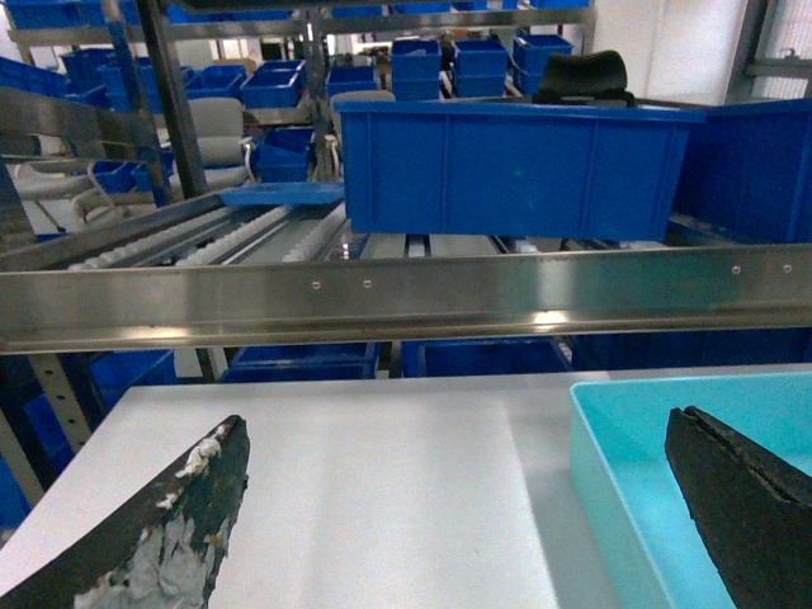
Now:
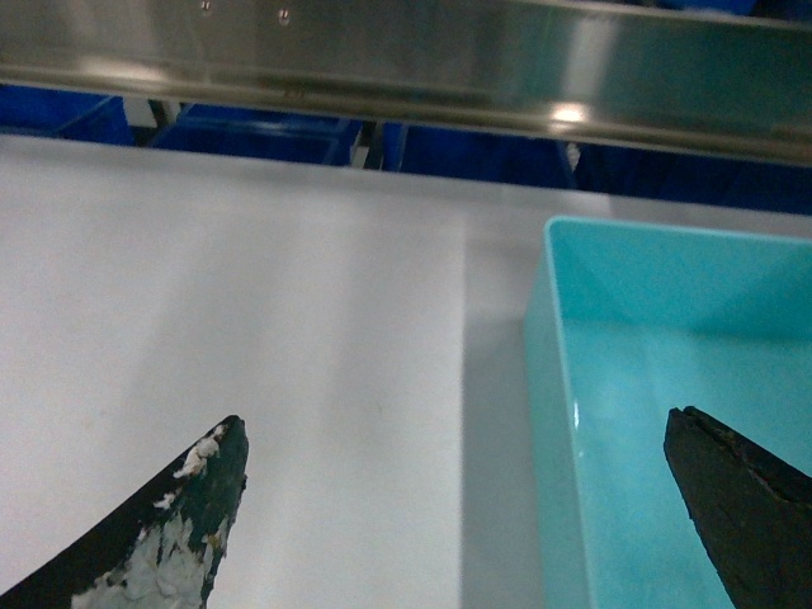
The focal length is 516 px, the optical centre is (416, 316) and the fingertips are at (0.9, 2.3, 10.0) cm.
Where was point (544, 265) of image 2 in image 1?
[578, 418]
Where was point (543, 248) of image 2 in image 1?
[573, 406]
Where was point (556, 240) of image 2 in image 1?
[581, 399]
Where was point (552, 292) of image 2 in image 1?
[590, 436]
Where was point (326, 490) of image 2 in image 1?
[439, 605]
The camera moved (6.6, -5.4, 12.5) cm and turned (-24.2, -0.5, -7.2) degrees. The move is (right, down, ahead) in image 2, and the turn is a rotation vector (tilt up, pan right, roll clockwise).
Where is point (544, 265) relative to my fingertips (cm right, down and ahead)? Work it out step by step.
Match in image 1: (578, 418)
Lens distortion: small
With the camera's turn undone = (578, 418) rotated by (24.2, 0.5, 7.2) degrees = (583, 217)
Shift in y = 217 - 265 = -48 px
Pixels from centre = 217 - 316 = -99 px
Depth = (focal length * move down - pixels from centre * move ahead) / shift = (516 * (-5.4) - (-99) * 12.5) / (-48) = (-2786.4 - (-1237.5)) / (-48) = -1548.9 / (-48) = 32.3 cm
Right of the camera = (x - centre x) * depth / focal length = (544 - 416) * 32.3 / 516 = 8.0 cm
Down from the camera = (y - centre y) * depth / focal length = (265 - 316) * 32.3 / 516 = -3.2 cm
From the fingertips = (right, down, depth) - fingertips = (8.0, -3.2, 32.3) - (0.9, 2.3, 10.0) = (7.1, -5.5, 22.3) cm
Between the fingers? no
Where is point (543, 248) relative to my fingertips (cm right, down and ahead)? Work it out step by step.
Match in image 1: (573, 406)
Lens distortion: small
With the camera's turn undone = (573, 406) rotated by (24.2, 0.5, 7.2) degrees = (581, 205)
Shift in y = 205 - 248 = -43 px
Pixels from centre = 205 - 316 = -111 px
Depth = (focal length * move down - pixels from centre * move ahead) / shift = (516 * (-5.4) - (-111) * 12.5) / (-43) = (-2786.4 - (-1387.5)) / (-43) = -1398.9 / (-43) = 32.5 cm
Right of the camera = (x - centre x) * depth / focal length = (543 - 416) * 32.5 / 516 = 8.0 cm
Down from the camera = (y - centre y) * depth / focal length = (248 - 316) * 32.5 / 516 = -4.3 cm
From the fingertips = (right, down, depth) - fingertips = (8.0, -4.3, 32.5) - (0.9, 2.3, 10.0) = (7.1, -6.6, 22.5) cm
Between the fingers? no
